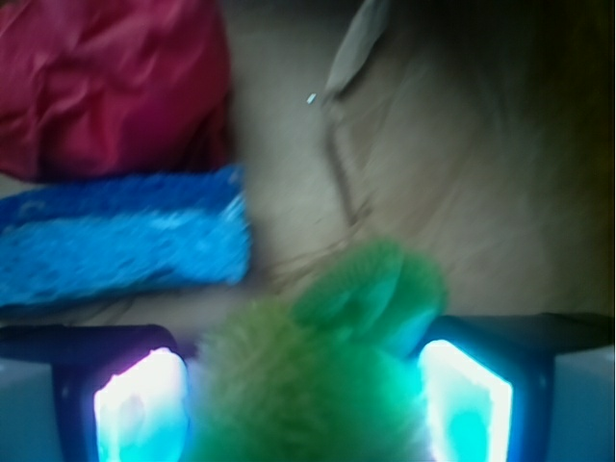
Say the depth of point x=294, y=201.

8.4cm

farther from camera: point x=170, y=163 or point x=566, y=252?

point x=566, y=252

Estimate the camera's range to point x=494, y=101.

8.6cm

